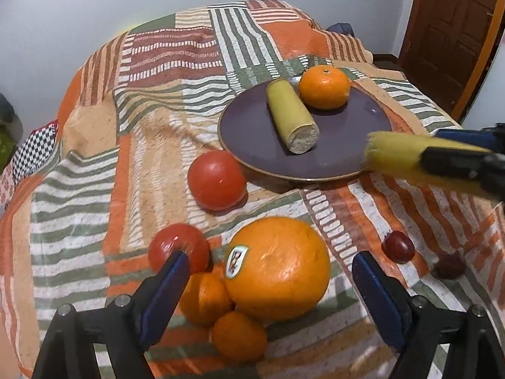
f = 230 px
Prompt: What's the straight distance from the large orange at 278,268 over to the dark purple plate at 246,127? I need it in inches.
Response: 6.8in.

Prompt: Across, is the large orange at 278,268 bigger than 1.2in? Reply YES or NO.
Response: YES.

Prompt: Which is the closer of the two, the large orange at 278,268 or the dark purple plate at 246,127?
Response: The large orange.

